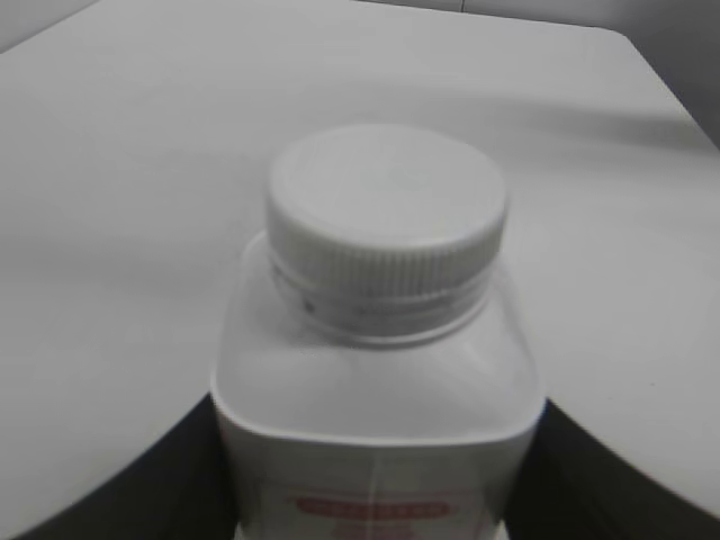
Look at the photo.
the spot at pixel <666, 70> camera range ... 70.2 centimeters.
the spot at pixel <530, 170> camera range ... 39.3 centimeters.
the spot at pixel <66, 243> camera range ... 29.2 centimeters.
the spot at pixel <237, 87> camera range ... 45.8 centimeters.
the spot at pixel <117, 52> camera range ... 49.1 centimeters.
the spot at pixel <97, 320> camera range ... 25.3 centimeters.
